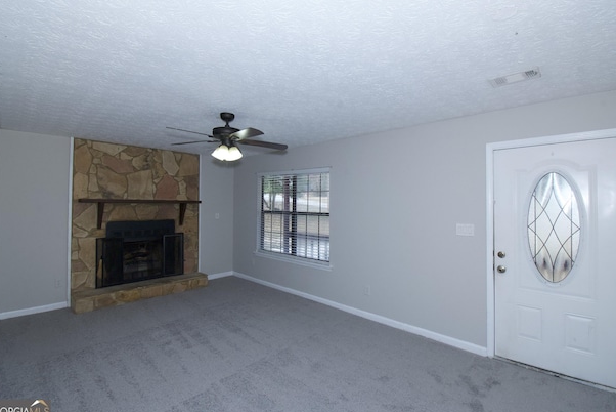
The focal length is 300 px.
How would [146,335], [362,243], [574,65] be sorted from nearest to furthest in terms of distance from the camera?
[574,65], [146,335], [362,243]

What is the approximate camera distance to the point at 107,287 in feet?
15.2

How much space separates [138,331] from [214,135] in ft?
8.01

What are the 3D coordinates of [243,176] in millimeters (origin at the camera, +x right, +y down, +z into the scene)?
(-1306, -591, 6064)

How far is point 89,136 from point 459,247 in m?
5.03

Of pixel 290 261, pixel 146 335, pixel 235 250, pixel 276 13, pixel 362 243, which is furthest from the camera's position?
pixel 235 250

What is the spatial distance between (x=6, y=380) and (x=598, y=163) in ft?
17.1

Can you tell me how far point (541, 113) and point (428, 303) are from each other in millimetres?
2232

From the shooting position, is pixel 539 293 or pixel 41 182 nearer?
pixel 539 293

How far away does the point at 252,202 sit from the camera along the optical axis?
586 cm

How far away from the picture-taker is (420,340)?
11.0ft

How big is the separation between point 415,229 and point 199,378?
2.68m

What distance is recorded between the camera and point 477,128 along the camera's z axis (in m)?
3.07

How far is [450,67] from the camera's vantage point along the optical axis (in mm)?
2005

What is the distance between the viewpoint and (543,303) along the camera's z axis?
2.75 m

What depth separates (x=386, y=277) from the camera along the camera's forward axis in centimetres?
381

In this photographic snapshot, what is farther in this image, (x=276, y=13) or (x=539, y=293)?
(x=539, y=293)

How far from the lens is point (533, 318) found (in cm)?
280

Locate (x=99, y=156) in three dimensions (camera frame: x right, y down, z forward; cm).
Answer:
(-316, -76, 461)

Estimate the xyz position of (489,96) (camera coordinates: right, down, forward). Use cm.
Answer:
(157, -94, 256)

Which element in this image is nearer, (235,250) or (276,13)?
(276,13)

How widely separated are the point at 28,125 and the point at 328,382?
4.47 meters

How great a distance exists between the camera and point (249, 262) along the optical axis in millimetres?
5914
